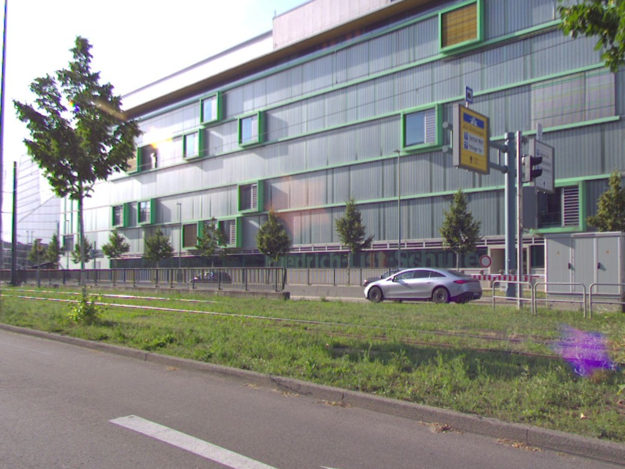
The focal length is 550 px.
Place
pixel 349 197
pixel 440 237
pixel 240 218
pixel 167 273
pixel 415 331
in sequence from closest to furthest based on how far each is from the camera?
pixel 415 331, pixel 167 273, pixel 440 237, pixel 349 197, pixel 240 218

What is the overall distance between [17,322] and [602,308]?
1530cm

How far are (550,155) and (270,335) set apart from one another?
20.9m

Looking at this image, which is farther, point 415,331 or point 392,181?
point 392,181

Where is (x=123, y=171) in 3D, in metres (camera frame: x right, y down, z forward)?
(-4.42, -1.45, 13.51)

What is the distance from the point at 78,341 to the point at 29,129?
18.0 ft

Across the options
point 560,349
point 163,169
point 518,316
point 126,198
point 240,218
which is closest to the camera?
point 560,349

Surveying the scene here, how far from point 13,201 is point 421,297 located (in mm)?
37343

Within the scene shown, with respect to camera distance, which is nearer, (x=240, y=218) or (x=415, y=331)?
(x=415, y=331)

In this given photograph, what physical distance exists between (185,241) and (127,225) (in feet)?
53.8

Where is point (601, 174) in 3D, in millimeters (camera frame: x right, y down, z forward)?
(18958, -3872, 34249)

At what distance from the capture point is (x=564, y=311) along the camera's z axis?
15085 mm

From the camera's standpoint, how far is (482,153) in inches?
849

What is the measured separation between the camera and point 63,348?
10199 millimetres

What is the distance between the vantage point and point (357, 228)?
42.0 m

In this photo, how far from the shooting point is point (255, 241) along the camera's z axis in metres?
60.3

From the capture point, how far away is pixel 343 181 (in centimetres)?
5072

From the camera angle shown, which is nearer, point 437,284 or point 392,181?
point 437,284

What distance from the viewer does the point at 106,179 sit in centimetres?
1393

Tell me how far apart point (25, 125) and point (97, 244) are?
6582 cm

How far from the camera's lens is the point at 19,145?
483 inches

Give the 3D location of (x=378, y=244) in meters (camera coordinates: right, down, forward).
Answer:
(5.86, 0.82, 47.52)

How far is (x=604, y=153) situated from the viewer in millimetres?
34257
